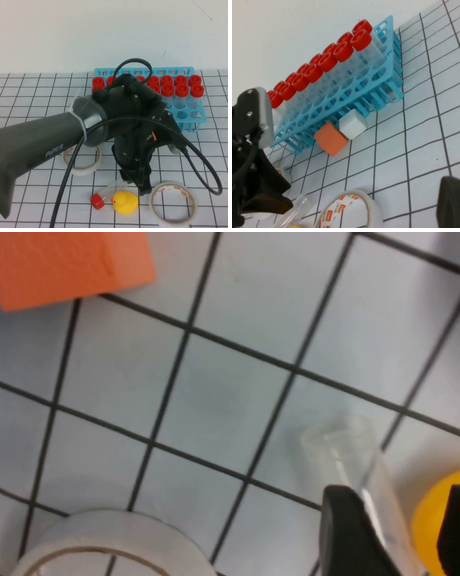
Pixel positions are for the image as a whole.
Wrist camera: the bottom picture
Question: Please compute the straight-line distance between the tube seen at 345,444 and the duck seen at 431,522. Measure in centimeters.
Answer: 3.7 cm

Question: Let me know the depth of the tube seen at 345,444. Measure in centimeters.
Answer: 14.8 cm

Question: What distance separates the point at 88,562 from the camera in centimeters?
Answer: 19.0 cm

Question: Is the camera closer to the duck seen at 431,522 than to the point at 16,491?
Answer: yep

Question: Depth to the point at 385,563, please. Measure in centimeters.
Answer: 7.7 cm

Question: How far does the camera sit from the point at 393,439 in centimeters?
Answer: 15.4 cm

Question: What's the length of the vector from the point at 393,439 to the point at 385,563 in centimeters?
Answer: 8.4 cm

